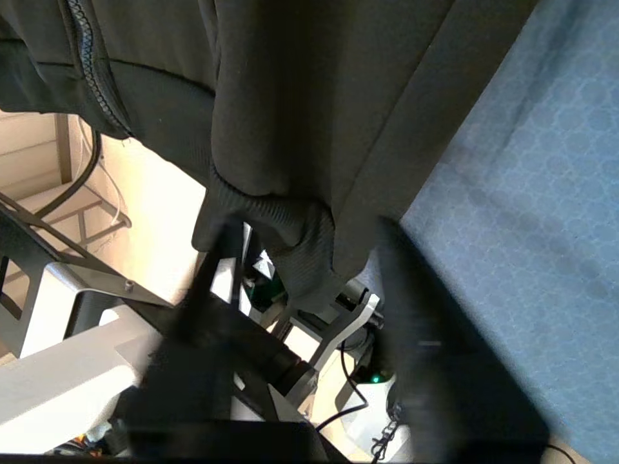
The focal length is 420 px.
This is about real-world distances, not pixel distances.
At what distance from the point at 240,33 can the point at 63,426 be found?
1.057 ft

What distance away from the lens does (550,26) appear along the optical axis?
128 mm

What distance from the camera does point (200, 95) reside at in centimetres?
20.4

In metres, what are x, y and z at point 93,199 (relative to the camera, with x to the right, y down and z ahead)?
(-0.857, -0.129, 1.572)

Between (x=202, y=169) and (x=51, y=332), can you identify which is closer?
(x=202, y=169)

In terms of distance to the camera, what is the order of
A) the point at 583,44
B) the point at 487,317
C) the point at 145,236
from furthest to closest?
the point at 145,236 > the point at 487,317 > the point at 583,44

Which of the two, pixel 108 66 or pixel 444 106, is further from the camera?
pixel 108 66

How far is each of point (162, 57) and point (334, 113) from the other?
0.355 ft

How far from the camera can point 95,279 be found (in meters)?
0.406

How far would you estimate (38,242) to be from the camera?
1.358 ft

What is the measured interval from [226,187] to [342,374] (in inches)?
29.41

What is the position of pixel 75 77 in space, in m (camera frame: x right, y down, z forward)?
(-0.145, -0.096, 0.244)

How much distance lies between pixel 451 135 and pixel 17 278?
0.499 metres

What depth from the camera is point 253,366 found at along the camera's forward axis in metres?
0.419

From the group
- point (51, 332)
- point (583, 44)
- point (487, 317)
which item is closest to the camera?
point (583, 44)

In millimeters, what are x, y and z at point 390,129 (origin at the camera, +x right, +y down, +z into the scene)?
(27, -34, 141)

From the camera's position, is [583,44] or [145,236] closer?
[583,44]

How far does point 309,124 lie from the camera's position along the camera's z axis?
0.160 metres

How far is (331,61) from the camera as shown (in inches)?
5.66

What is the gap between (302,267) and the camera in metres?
0.204

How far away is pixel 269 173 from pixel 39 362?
0.257m

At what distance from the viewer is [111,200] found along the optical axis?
1570 mm

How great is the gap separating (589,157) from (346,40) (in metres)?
0.085
